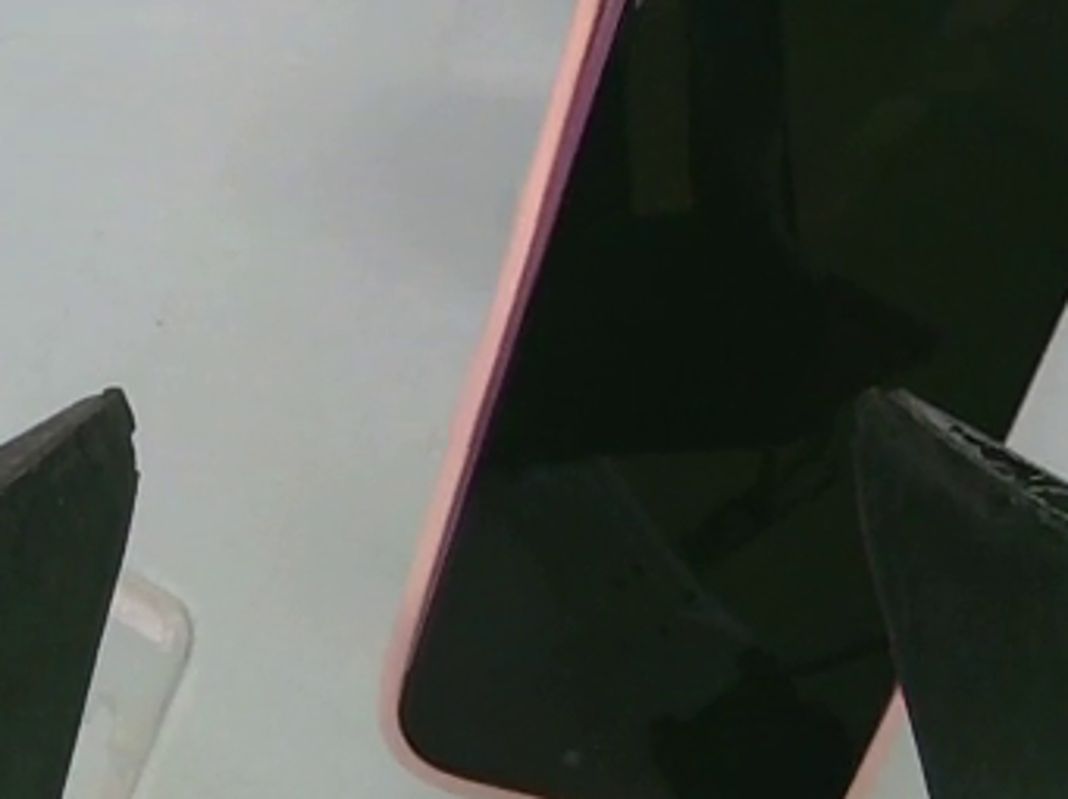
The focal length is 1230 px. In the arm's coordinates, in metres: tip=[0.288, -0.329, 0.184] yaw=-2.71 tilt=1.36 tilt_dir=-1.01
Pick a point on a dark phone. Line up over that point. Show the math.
Dark phone: pixel (897, 36)
Going straight down, the gripper lands at: (544, 430)
Error right in the picture ≈ 0.053 m
Error up in the picture ≈ 0.039 m
Picture right, in the arm's axes = (cos(yaw), sin(yaw)) = (cos(-2.71), sin(-2.71)) = (-0.908, -0.418)
Picture up, in the arm's axes = (-sin(yaw), cos(yaw)) = (0.418, -0.908)
Move = error right * picture right + error up * picture up = 0.053 * (-0.908, -0.418) + 0.039 * (0.418, -0.908) = (-0.032, -0.058) m
Target = tip + move = (0.288, -0.329) + (-0.032, -0.058) = (0.256, -0.387) m
Distance to move = sqrt((-0.032)^2 + (-0.058)^2) = 0.066 m
Lined up before the move (within 0.02 m)? 0.066 >= 0.02, so no
